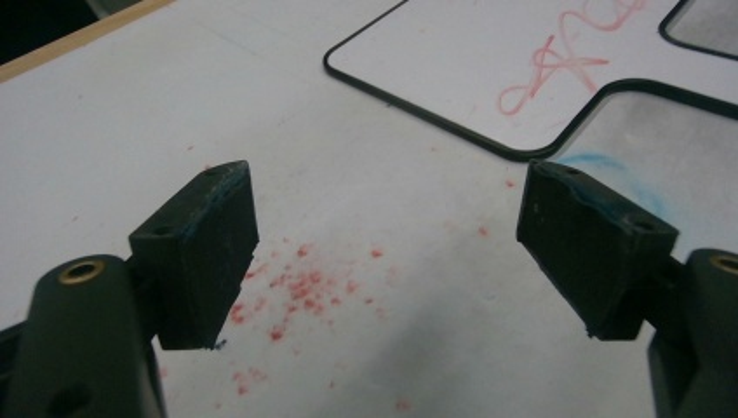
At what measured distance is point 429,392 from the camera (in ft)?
0.402

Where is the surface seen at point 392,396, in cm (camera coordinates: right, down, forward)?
(0.8, 6.2, 12.4)

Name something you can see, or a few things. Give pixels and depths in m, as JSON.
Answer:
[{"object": "red scribble", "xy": [559, 65], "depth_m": 0.209}, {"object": "small whiteboard", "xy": [470, 72], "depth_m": 0.217}]

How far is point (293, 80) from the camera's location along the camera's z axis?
24.3cm

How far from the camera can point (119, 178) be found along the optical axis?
8.27 inches

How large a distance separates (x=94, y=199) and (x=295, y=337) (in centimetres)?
14.5

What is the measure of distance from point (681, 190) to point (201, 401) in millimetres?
204

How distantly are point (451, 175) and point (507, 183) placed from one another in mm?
25

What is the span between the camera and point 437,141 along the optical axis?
191 mm

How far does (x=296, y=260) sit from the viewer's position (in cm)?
16.1

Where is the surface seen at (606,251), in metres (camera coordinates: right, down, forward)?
(0.049, 0.009, 0.076)

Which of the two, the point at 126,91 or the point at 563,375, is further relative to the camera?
the point at 126,91

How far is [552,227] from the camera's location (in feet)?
0.308

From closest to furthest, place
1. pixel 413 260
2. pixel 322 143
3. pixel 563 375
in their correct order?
pixel 563 375 → pixel 413 260 → pixel 322 143

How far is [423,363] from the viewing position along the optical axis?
5.06 inches

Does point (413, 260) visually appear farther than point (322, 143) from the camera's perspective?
No

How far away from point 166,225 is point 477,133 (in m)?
0.153

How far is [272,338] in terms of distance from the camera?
141mm
